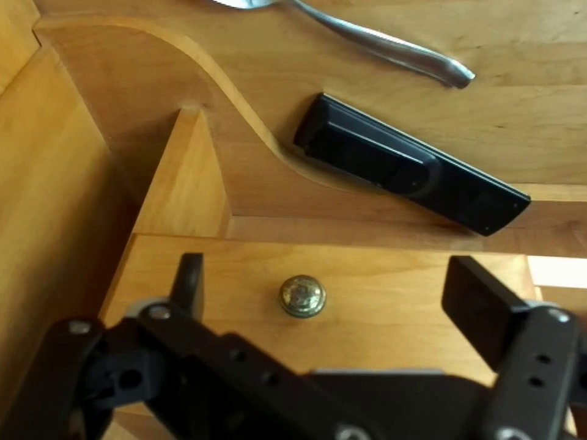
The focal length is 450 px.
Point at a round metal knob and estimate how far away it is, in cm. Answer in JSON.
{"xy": [303, 294], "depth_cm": 20.7}
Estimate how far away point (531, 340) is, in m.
0.098
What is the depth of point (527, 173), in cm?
37.5
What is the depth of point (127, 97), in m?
0.363
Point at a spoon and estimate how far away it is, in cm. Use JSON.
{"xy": [406, 54], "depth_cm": 30.6}
